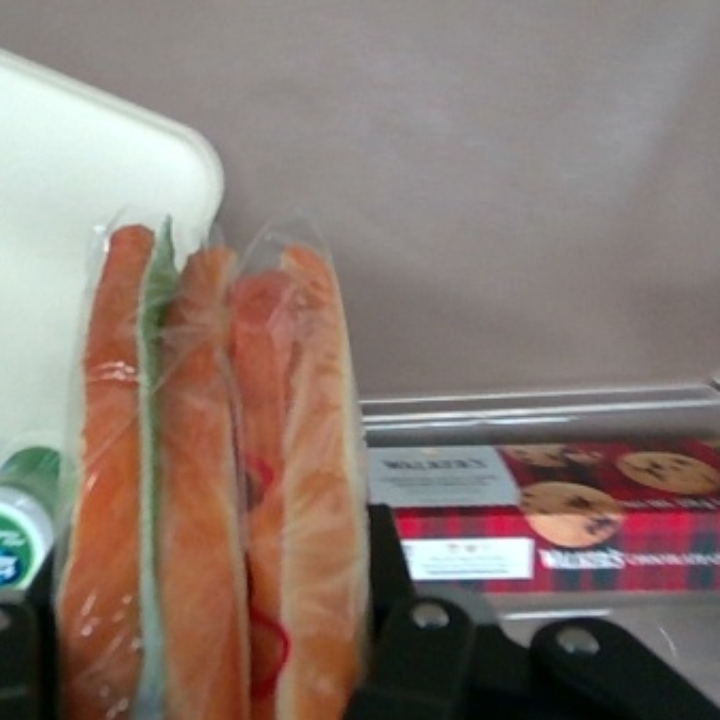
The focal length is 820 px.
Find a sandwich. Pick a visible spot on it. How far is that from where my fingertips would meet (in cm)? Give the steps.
Where the fingertips would meet: at (239, 539), depth ≈ 15.5 cm
Sandwich: at (209, 491), depth ≈ 12.4 cm
Forward = object depth - fingertip depth = 12.4 - 15.5 = -3.1 cm
Right of the fingertips ≈ -0.2 cm
Down from the fingertips ≈ -1.8 cm
Distance = √(forward² + right² + down²) = √((-3.1)² + (-0.2)² + (-1.8)²) = 3.6 cm
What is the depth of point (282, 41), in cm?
45.6
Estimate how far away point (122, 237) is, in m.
0.17
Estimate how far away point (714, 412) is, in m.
0.47
